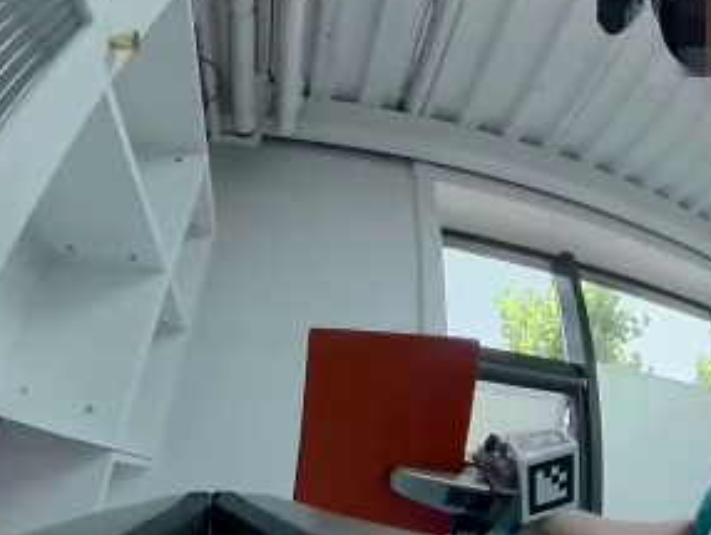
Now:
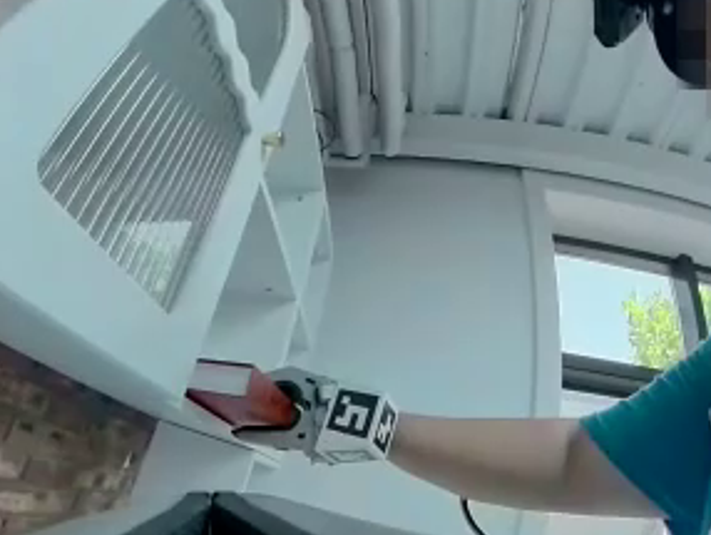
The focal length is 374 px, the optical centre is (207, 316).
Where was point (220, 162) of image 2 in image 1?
[32, 47]
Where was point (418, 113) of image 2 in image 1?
[315, 97]
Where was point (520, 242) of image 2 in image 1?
[409, 233]
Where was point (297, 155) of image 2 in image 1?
[172, 103]
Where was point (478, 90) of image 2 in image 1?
[377, 79]
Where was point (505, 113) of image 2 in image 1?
[402, 105]
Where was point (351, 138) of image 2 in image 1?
[244, 112]
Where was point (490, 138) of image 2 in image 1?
[385, 128]
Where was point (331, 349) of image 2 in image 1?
[209, 332]
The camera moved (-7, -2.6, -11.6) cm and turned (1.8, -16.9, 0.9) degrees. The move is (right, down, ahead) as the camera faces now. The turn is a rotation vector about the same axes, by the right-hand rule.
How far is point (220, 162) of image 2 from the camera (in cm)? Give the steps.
Same point in image 1: (32, 47)
Lens distortion: too large to triangulate
Depth ≈ 36.7 cm
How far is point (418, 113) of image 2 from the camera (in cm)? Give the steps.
Same point in image 1: (315, 97)
Lens distortion: too large to triangulate
Depth ≈ 152.4 cm
